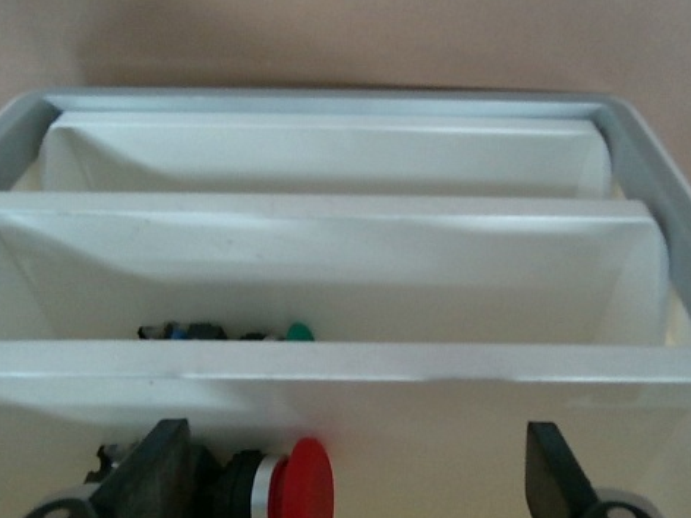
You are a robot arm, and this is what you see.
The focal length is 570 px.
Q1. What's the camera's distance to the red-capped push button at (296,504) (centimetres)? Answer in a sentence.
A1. The red-capped push button at (296,504) sits 17.5 cm from the camera.

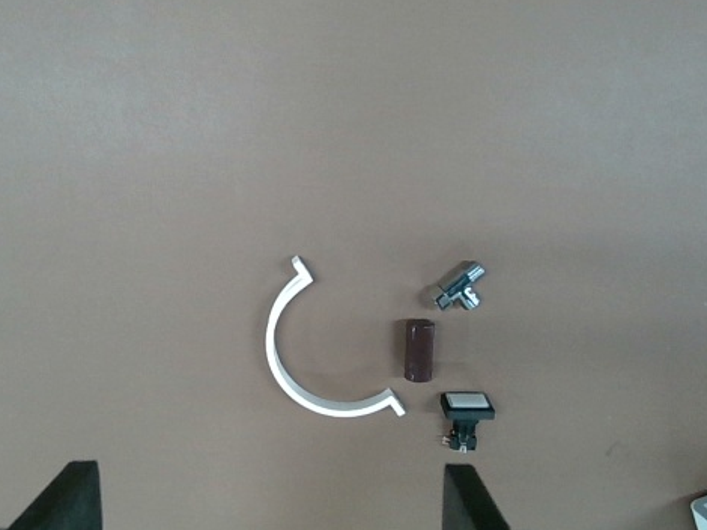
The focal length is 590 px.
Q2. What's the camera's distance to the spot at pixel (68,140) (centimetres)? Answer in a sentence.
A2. The spot at pixel (68,140) sits 56.1 cm from the camera.

